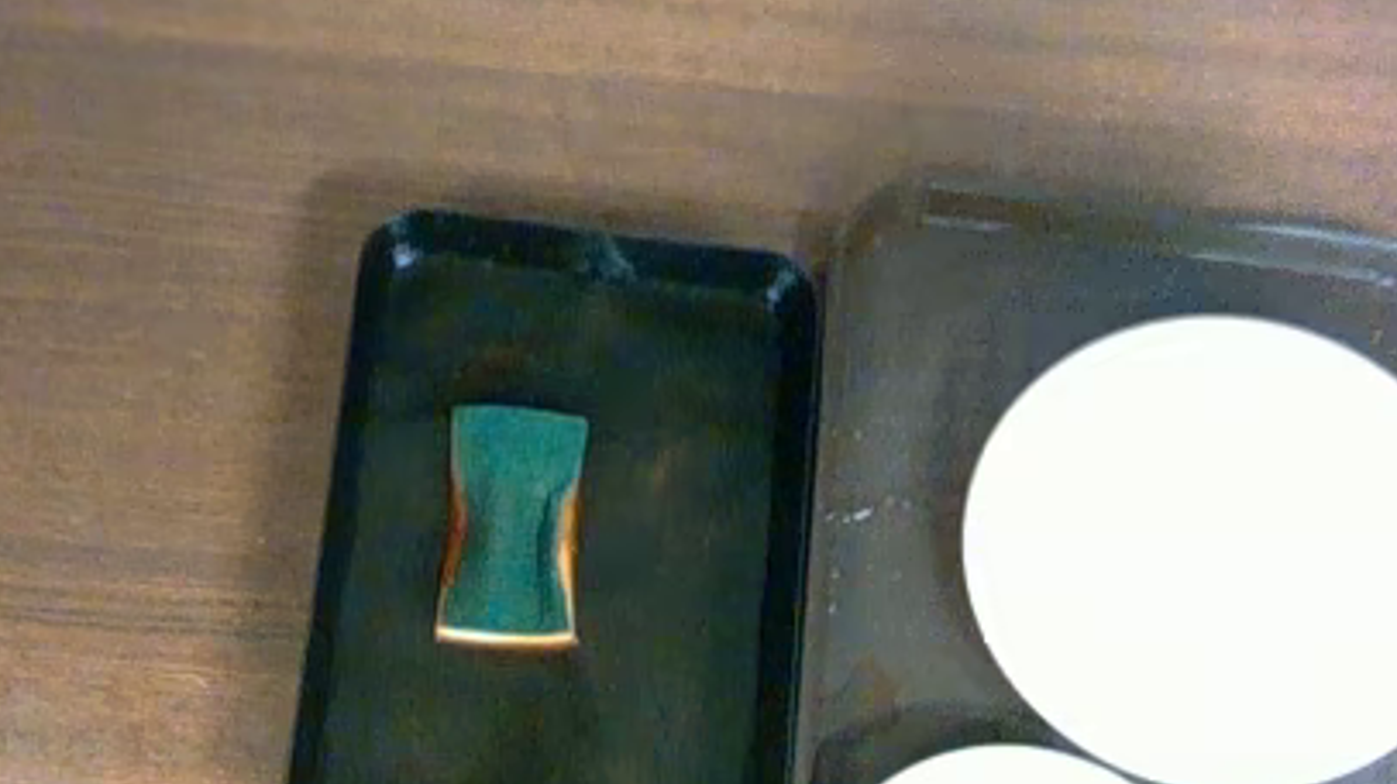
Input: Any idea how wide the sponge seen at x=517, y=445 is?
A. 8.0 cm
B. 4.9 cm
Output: B.
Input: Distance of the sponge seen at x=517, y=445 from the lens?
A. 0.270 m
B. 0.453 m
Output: B.
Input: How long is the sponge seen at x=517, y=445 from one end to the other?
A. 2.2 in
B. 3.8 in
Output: B.
